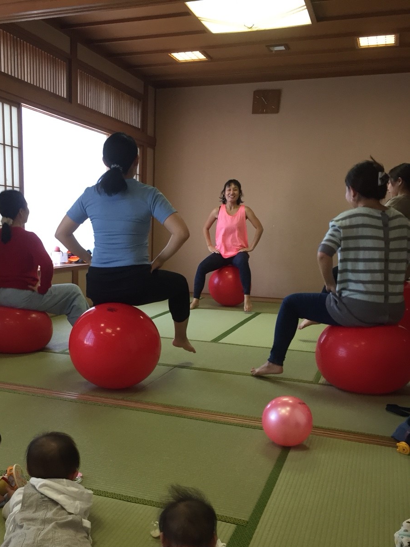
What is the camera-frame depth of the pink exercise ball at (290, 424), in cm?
213.5
